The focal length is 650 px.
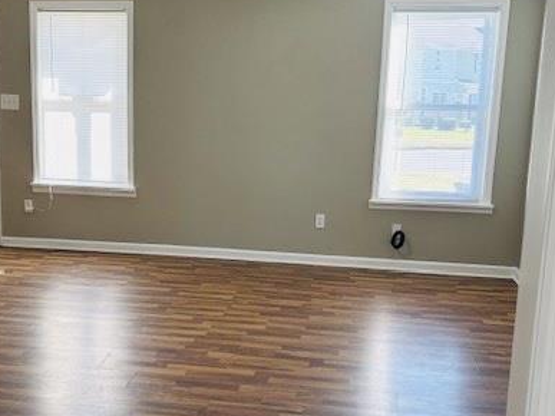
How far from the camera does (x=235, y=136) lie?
5.57 metres

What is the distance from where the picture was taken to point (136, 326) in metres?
4.04

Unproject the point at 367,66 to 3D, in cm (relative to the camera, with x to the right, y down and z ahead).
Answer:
(72, -114, 537)

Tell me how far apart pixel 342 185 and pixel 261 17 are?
1536 millimetres

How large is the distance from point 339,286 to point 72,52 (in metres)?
3.04

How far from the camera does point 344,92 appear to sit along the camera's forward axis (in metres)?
5.42

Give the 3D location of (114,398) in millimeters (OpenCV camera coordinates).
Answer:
(-781, 909, 3071)

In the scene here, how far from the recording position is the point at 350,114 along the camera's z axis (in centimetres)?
544

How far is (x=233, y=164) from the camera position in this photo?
5.61 metres

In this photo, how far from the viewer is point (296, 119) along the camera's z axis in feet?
18.0

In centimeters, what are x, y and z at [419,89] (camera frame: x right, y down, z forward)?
(113, -95, 537)

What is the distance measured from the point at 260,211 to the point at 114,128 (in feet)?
4.86

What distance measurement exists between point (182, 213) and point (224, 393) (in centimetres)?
275

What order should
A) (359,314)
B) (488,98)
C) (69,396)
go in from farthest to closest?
1. (488,98)
2. (359,314)
3. (69,396)

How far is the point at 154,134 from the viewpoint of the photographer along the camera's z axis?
562 cm

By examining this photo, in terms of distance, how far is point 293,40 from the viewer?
5.39 metres

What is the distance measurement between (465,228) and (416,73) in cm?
132

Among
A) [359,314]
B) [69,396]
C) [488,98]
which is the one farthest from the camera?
[488,98]

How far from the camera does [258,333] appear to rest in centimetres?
403

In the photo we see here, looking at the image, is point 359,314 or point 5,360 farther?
point 359,314

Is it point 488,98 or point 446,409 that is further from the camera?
point 488,98

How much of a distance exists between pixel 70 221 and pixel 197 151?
1.36 metres
